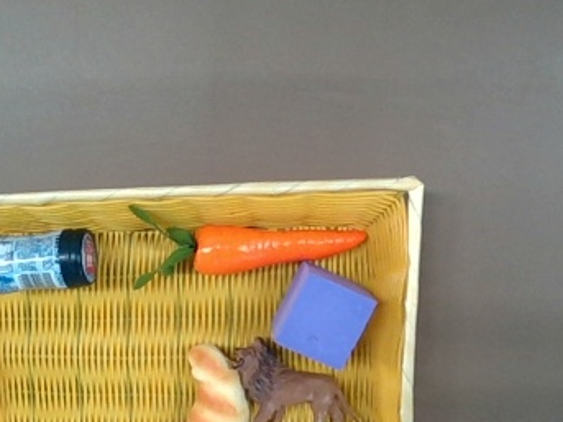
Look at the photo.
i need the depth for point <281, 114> approx. 538 millimetres
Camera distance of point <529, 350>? approx. 547 millimetres
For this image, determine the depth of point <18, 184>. approx. 543 millimetres
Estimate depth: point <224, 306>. approx. 545 millimetres
